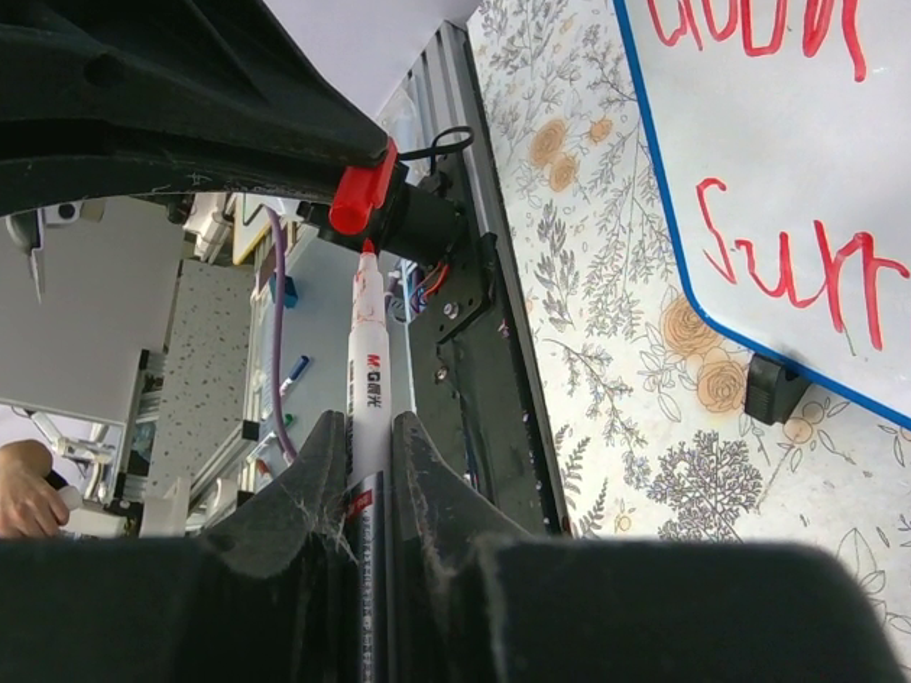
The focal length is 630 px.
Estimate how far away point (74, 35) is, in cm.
13.8
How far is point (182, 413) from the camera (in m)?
2.29
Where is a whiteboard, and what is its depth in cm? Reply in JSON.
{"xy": [813, 129], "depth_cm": 19.3}
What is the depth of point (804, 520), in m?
0.27
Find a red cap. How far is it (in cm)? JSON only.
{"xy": [366, 183], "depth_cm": 18.3}
